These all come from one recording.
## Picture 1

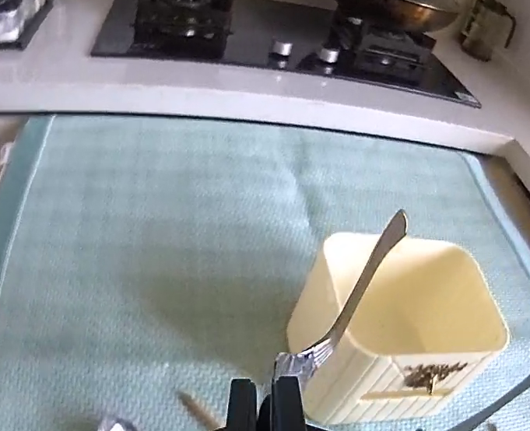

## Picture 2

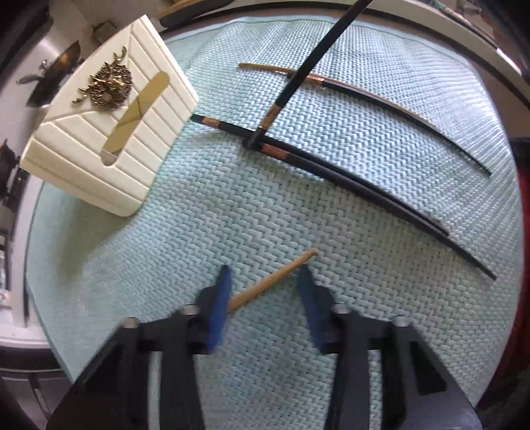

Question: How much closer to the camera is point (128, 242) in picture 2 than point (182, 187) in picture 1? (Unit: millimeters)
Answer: 459 mm

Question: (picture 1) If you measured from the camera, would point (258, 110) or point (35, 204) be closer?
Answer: point (35, 204)

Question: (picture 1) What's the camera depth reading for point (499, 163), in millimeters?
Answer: 882 mm

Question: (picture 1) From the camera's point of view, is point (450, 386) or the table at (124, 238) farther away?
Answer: the table at (124, 238)

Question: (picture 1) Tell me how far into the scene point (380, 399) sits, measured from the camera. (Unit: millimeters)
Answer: 391 mm

